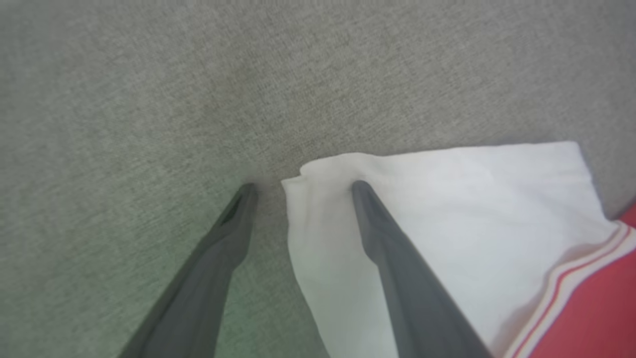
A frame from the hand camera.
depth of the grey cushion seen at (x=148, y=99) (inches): 3.5
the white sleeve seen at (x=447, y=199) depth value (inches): 4.0
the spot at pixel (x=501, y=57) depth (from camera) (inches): 3.9
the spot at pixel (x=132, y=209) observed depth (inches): 3.5
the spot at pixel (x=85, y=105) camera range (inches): 3.4
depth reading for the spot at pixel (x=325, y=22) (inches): 3.6
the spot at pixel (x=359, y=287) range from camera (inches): 3.8
